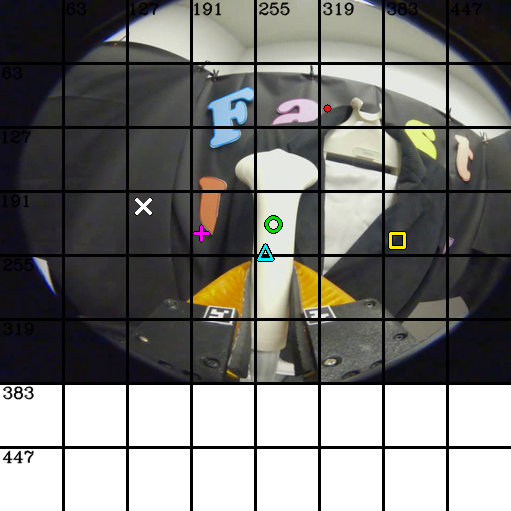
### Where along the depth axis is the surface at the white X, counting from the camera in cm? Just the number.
67.6

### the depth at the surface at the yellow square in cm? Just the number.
16.7

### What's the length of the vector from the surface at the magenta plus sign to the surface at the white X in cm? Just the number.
32.5

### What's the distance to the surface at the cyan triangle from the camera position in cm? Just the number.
11.7

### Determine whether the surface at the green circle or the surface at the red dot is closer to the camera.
surface at the green circle

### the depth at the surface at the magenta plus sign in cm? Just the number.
79.8

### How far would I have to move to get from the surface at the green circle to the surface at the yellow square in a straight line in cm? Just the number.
19.3

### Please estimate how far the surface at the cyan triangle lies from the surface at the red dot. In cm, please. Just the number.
77.3

